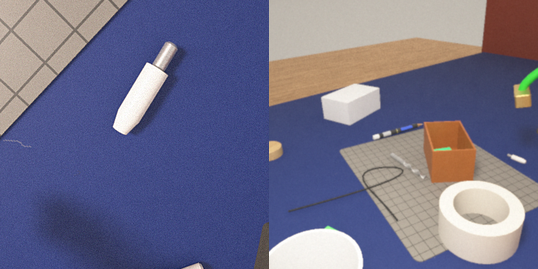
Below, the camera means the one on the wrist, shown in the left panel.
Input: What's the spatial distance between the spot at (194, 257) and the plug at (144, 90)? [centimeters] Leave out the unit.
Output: 8
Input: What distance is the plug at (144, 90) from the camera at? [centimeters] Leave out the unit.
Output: 12
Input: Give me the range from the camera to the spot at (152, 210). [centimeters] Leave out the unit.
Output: 14
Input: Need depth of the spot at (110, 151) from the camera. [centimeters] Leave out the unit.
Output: 13
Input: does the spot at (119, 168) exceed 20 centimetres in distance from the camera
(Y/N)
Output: N
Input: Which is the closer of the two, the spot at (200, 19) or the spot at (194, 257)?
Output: spot at (200, 19)
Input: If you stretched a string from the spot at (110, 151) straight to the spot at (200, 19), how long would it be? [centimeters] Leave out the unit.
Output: 6
